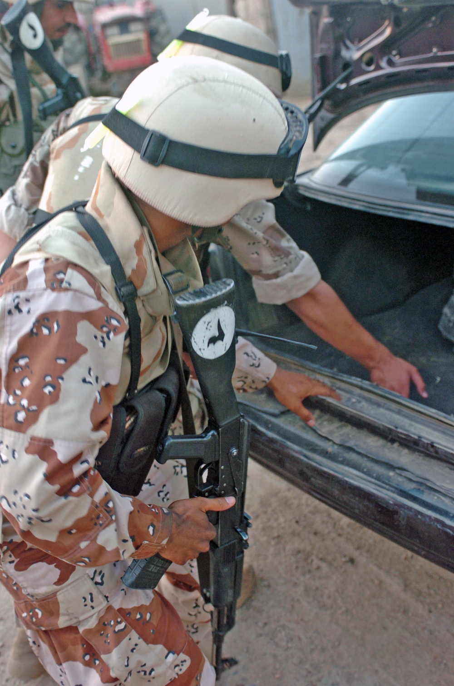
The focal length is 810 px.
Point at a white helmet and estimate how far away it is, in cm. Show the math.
Location: (201, 139)
Edges: (108, 129), (299, 149)
Size in pixels = √((299 − 108)² + (149 − 129)²) = 192 px
Real size ≈ 28.8 cm
Distance from the camera = focal length × real size / size in pixels = 810 × 28.8 / 192 = 121.5 cm
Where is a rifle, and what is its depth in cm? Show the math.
Location: (209, 457)
Edges: (215, 281), (218, 676)
Size in pixels = √((218 − 215)² + (676 − 281)²) = 395 px
Real size ≈ 66.2 cm
Distance from the camera = focal length × real size / size in pixels = 810 × 66.2 / 395 = 135.8 cm
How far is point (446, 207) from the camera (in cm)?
190.2
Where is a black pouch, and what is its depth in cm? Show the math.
Location: (139, 431)
Edges: (111, 486), (176, 353)
Size in pixels = √((176 − 111)² + (486 − 353)²) = 148 px
Real size ≈ 23.9 cm
Distance from the camera = focal length × real size / size in pixels = 810 × 23.9 / 148 = 130.8 cm
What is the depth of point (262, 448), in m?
1.75
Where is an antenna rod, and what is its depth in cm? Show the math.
Location: (273, 338)
Edges: (235, 330), (316, 347)
Size in pixels = √((316 − 235)² + (347 − 330)²) = 83 px
Real size ≈ 14.3 cm
Distance from the camera = focal length × real size / size in pixels = 810 × 14.3 / 83 = 139.6 cm
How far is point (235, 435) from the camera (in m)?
1.38
